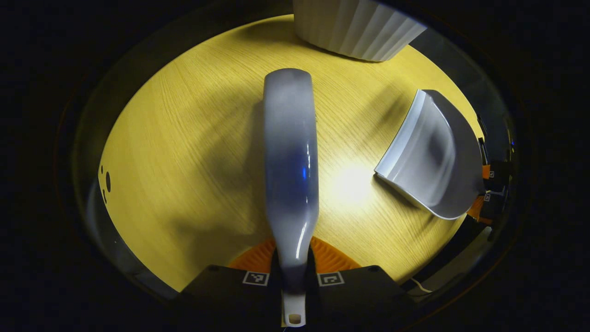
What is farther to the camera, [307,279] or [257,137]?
[257,137]

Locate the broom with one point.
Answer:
[290,157]

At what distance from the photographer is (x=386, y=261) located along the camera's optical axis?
162 mm

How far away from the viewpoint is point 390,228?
0.521 feet

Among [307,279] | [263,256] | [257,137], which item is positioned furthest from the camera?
[257,137]

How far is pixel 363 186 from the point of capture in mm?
160

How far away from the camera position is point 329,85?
6.10 inches

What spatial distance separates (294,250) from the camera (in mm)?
87

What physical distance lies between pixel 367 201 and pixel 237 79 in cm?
24.3

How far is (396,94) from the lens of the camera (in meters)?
0.159

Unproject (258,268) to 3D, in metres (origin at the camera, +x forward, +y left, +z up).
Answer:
(0.076, 0.024, -0.076)

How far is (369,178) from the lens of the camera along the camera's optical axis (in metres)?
0.159

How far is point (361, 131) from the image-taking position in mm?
158

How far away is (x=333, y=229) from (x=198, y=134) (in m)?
0.212

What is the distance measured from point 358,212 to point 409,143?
13.3cm

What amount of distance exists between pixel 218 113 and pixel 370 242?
0.899 feet

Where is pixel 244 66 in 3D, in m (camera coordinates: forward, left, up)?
(0.150, 0.069, 0.161)

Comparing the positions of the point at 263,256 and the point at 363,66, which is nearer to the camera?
the point at 263,256
